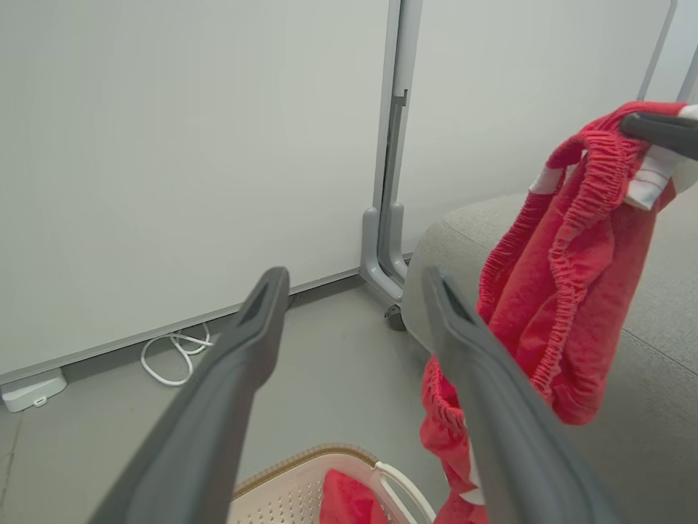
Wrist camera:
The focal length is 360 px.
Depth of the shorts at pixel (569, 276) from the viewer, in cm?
15.9 centimeters.
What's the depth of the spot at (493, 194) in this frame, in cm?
104.9 centimeters.
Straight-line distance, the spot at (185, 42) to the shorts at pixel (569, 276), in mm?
588 millimeters.
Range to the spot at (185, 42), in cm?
51.0 centimeters.
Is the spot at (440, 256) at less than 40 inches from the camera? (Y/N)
Y.
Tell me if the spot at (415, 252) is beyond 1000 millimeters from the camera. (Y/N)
N.
